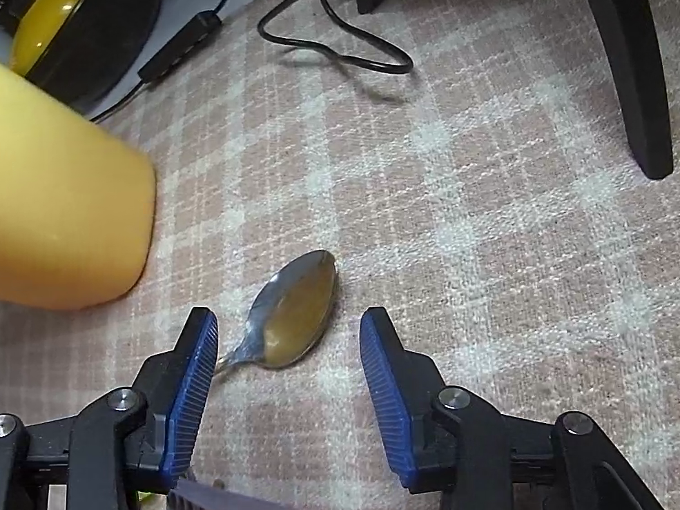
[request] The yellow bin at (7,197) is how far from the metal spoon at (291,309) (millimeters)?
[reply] Approximately 127mm.
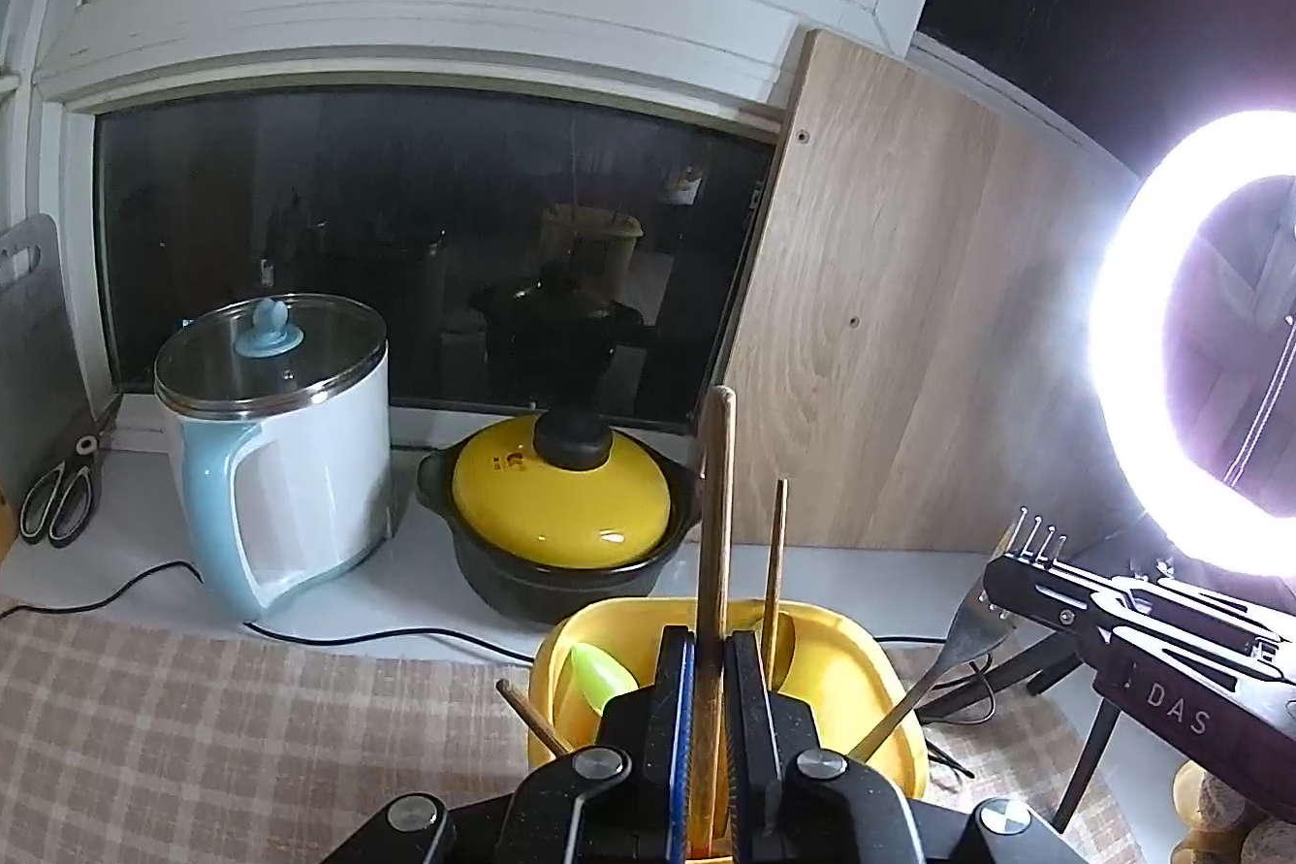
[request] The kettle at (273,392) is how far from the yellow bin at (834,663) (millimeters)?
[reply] Approximately 318mm.
